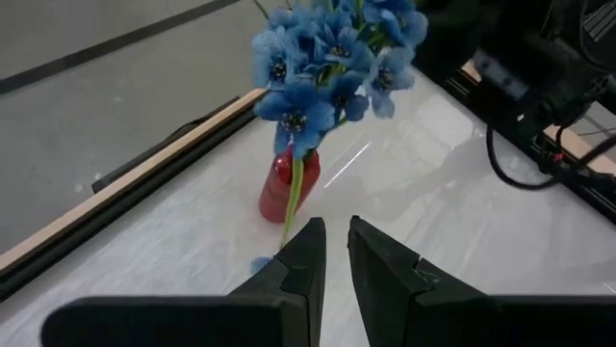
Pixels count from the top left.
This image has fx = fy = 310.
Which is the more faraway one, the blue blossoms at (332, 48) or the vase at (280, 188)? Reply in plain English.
The vase is further.
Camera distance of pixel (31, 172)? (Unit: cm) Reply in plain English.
111.6cm from the camera.
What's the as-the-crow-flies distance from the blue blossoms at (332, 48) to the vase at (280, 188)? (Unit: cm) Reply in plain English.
My estimate is 19.6cm.
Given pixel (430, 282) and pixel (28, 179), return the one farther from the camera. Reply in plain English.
I think pixel (28, 179).
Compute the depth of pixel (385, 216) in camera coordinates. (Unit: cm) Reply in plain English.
About 46.2cm.
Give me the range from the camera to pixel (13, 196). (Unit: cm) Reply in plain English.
I'd say 106.6cm.
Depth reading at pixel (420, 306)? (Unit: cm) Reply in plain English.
Close to 5.4cm.
